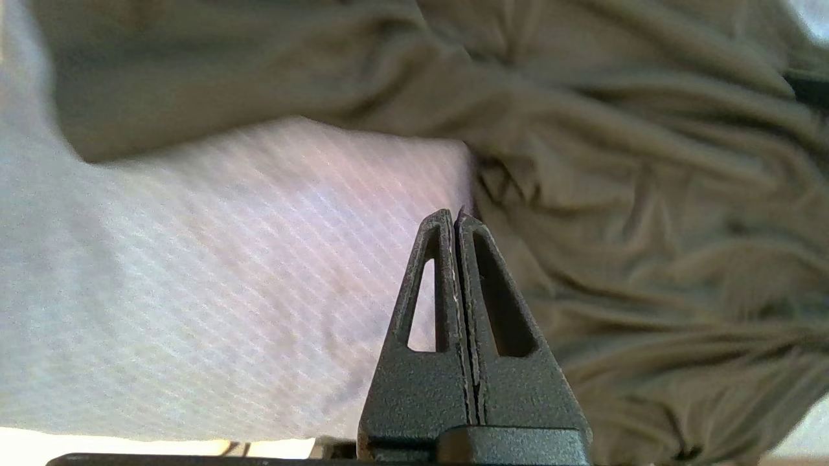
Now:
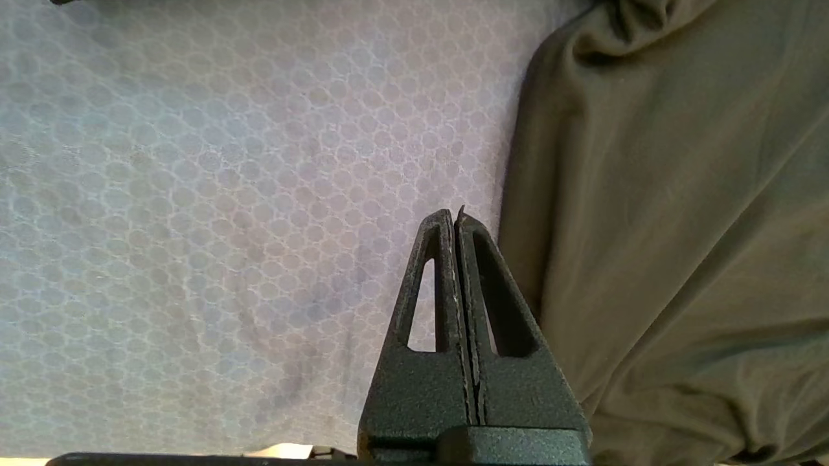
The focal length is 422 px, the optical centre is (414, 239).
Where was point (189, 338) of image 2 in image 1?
[288, 347]
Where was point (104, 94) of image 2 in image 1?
[261, 184]
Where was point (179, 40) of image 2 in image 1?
[310, 150]
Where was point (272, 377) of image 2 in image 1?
[338, 378]
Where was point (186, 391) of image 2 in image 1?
[278, 387]
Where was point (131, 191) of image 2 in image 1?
[268, 246]
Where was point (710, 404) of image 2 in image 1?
[652, 411]
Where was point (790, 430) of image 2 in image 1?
[713, 435]
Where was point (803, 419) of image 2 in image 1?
[723, 425]
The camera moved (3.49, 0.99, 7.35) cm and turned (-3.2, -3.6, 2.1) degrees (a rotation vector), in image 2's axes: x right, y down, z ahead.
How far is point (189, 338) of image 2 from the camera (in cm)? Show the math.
Same point in image 1: (288, 347)
Lens distortion: small
Corrected for the turn = (288, 347) rotated by (3.2, 3.6, -2.1) degrees = (321, 325)
Parallax in x = 321 − 189 = 132 px
Pixels from centre = 321 − 414 = -93 px
Depth = (focal length × move right − pixels from centre × move ahead) / parallax = (422 × 3.49 − (-93) × 7.35) / 132 = (1472.78 − (-683.55)) / 132 = 2156.33 / 132 = 16.3 cm
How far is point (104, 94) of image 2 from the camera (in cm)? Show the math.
Same point in image 1: (261, 184)
Lens distortion: small
Corrected for the turn = (261, 184) rotated by (3.2, 3.6, -2.1) degrees = (287, 166)
Parallax in x = 287 − 104 = 183 px
Pixels from centre = 287 − 414 = -127 px
Depth = (focal length × move right − pixels from centre × move ahead) / parallax = (422 × 3.49 − (-127) × 7.35) / 183 = (1472.78 − (-933.45)) / 183 = 2406.23 / 183 = 13.1 cm
